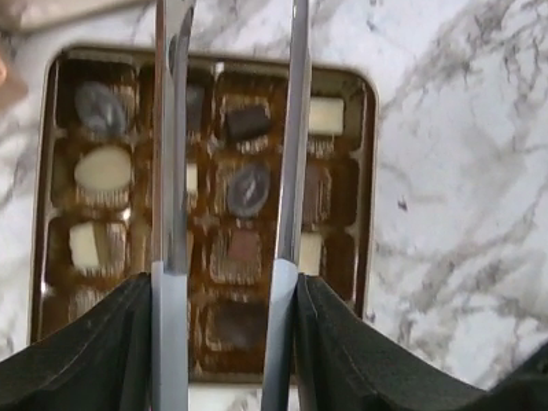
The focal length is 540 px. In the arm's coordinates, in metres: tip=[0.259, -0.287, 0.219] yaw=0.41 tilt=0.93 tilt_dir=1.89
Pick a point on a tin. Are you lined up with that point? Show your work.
Tin: at (361, 198)
Spot straight below the gripper: (205, 265)
Gap right in the picture ~ 0.088 m
Gap up in the picture ~ 0.038 m
Picture right, in the arm's axes = (cos(yaw), sin(yaw)) = (cos(0.41), sin(0.41)) = (0.917, 0.399)
Picture up, in the arm's axes = (-sin(yaw), cos(yaw)) = (-0.399, 0.917)
Move = gap right * picture right + gap up * picture up = 0.088 * (0.917, 0.399) + 0.038 * (-0.399, 0.917) = (0.066, 0.070) m
Goal = tip + move = (0.259, -0.287) + (0.066, 0.070) = (0.325, -0.217) m
Distance to move = sqrt(0.066**2 + 0.070**2) = 0.096 m
Lined up (within 0.02 m)? 0.096 >= 0.02, so no
